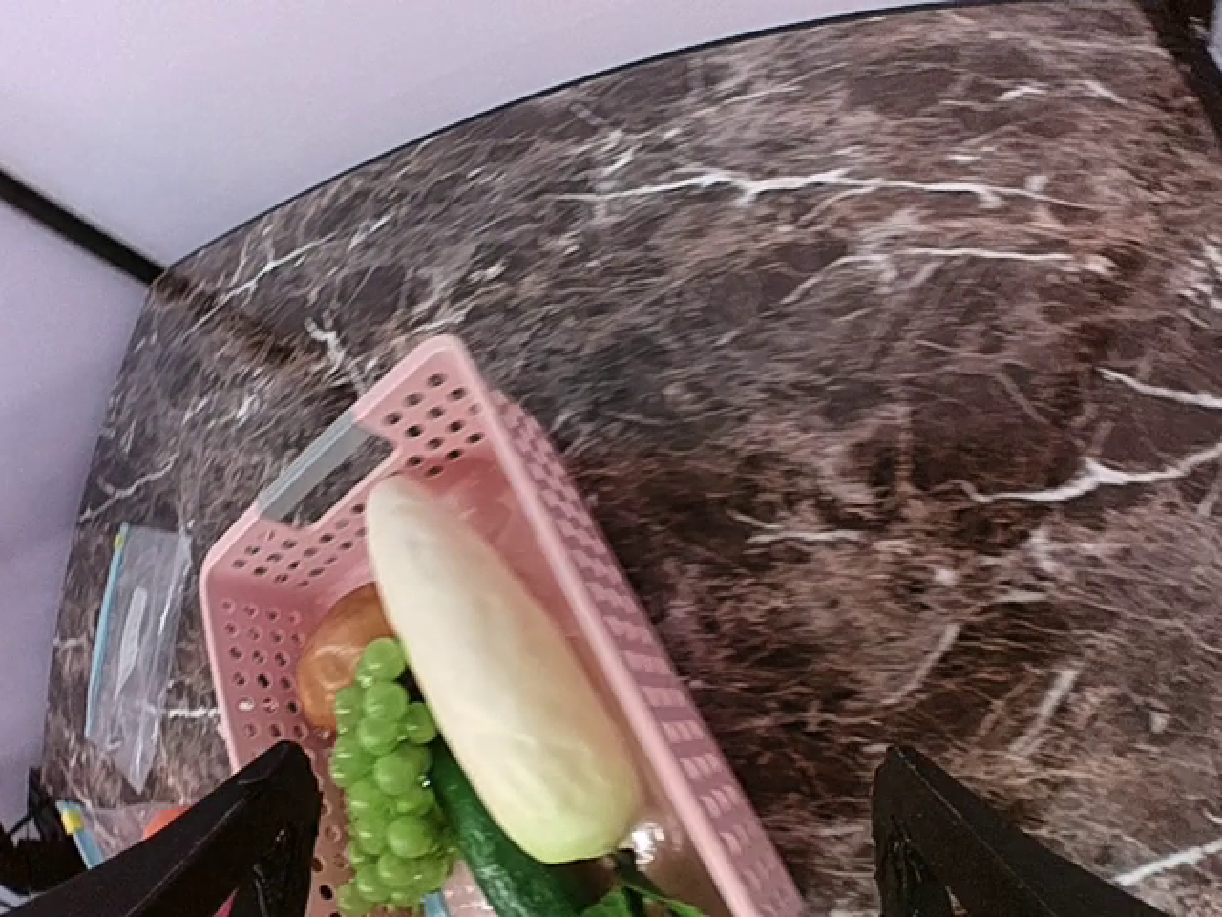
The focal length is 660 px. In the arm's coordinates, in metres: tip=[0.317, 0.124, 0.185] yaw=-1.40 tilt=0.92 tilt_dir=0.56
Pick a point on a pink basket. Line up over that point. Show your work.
Pink basket: pixel (273, 574)
Where the gripper would land: (791, 733)
Offset right in the image ~ -0.273 m
Offset up in the image ~ 0.081 m
Image right, in the arm's axes = (cos(yaw), sin(yaw)) = (cos(-1.40), sin(-1.40)) = (0.170, -0.985)
Image up, in the arm's axes = (-sin(yaw), cos(yaw)) = (0.985, 0.170)
Move = offset right * image right + offset up * image up = -0.273 * (0.170, -0.985) + 0.081 * (0.985, 0.170) = (0.033, 0.283) m
Goal = tip + move = (0.317, 0.124) + (0.033, 0.283) = (0.350, 0.407) m
Distance to move = sqrt(0.033**2 + 0.283**2) = 0.285 m
Already lined up (within 0.02 m)? 0.285 >= 0.02, so no
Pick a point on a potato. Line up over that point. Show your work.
Potato: pixel (354, 621)
Where the gripper would land: (791, 733)
Offset right in the image ~ -0.185 m
Offset up in the image ~ 0.050 m
Image right, in the arm's axes = (cos(yaw), sin(yaw)) = (cos(-1.40), sin(-1.40)) = (0.170, -0.985)
Image up, in the arm's axes = (-sin(yaw), cos(yaw)) = (0.985, 0.170)
Move = offset right * image right + offset up * image up = -0.185 * (0.170, -0.985) + 0.050 * (0.985, 0.170) = (0.018, 0.191) m
Goal = tip + move = (0.317, 0.124) + (0.018, 0.191) = (0.335, 0.315) m
Distance to move = sqrt(0.018**2 + 0.191**2) = 0.192 m
Already lined up (within 0.02 m)? 0.192 >= 0.02, so no
